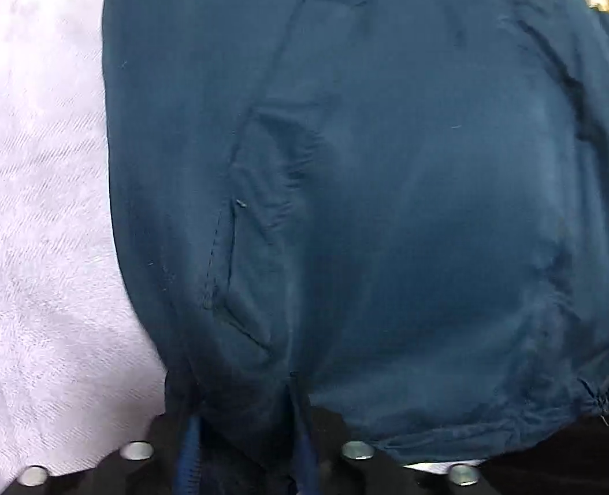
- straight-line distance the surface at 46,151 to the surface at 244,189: 0.099 m
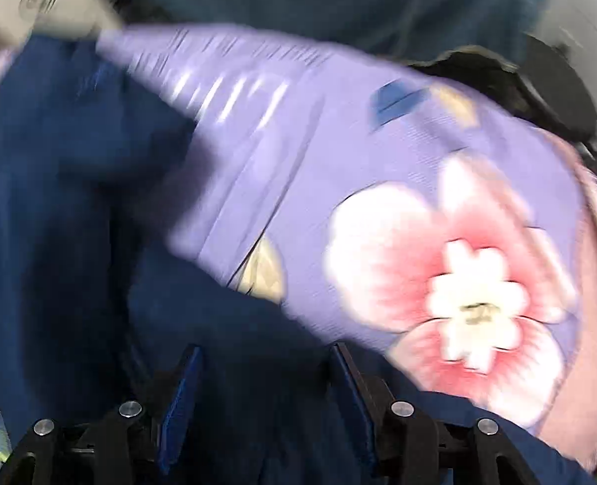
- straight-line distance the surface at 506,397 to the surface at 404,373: 0.072 m
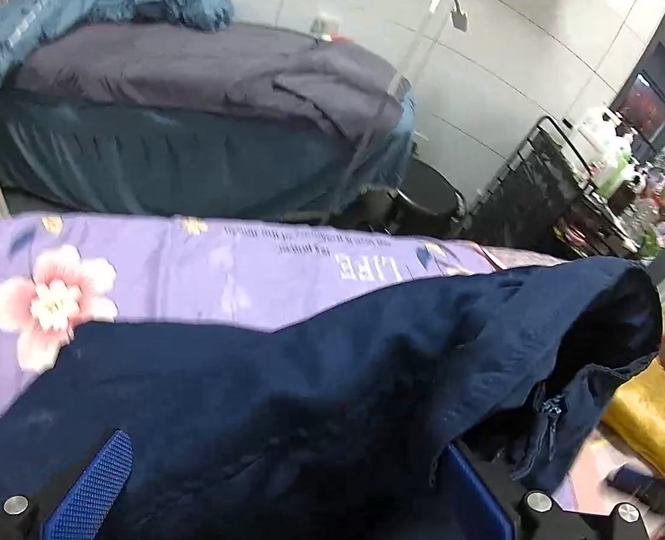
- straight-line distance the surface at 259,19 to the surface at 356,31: 0.393 m
